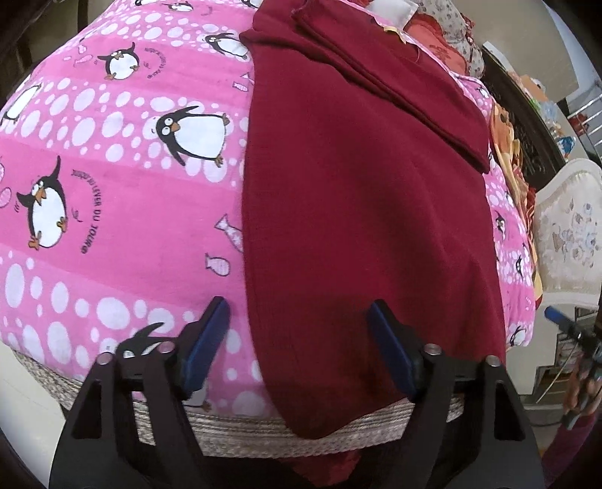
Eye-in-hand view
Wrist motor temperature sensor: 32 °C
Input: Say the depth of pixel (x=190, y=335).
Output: 7.8 cm
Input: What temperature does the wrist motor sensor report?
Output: The wrist motor sensor reports a temperature of 32 °C.
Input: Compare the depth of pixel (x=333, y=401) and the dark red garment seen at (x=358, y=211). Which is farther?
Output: the dark red garment seen at (x=358, y=211)
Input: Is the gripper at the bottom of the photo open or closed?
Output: Open
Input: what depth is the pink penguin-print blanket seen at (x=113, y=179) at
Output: 10.1 cm
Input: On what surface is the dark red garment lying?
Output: It is lying on a pink fabric printed with penguins and pale spots.
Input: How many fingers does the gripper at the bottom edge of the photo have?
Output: Two fingers
